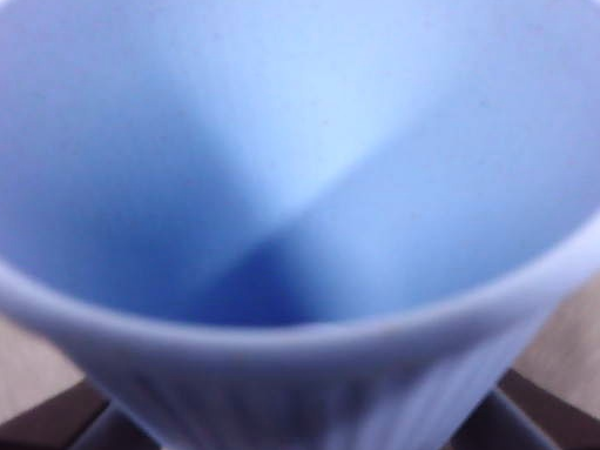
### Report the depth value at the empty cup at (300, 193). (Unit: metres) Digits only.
0.122

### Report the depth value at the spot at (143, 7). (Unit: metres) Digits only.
0.090

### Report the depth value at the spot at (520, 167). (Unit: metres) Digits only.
0.085

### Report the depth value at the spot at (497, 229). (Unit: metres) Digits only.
0.091

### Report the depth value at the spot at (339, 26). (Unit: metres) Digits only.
0.098

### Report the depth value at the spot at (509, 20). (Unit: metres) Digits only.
0.082

